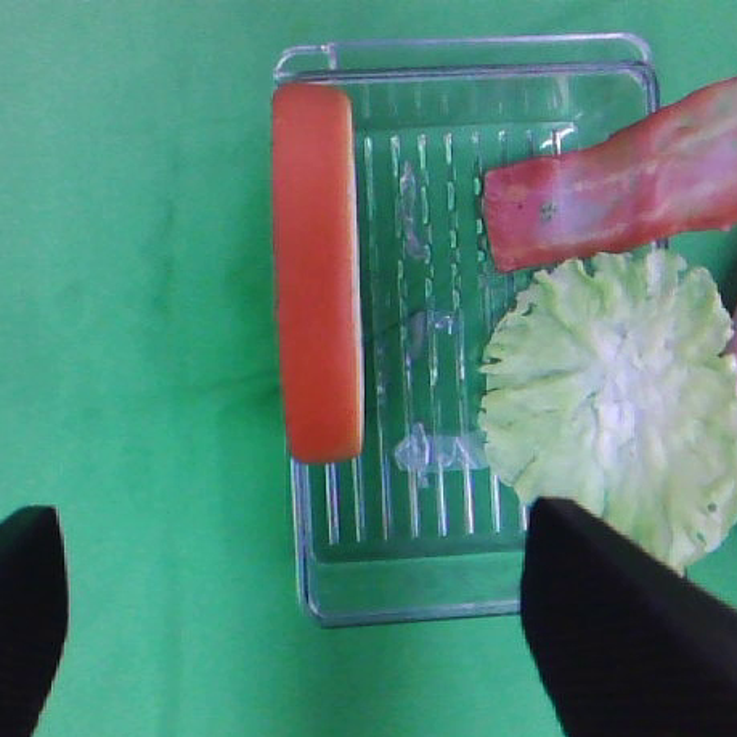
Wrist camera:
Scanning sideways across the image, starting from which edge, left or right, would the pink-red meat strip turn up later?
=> left
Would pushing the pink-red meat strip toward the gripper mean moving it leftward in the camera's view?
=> yes
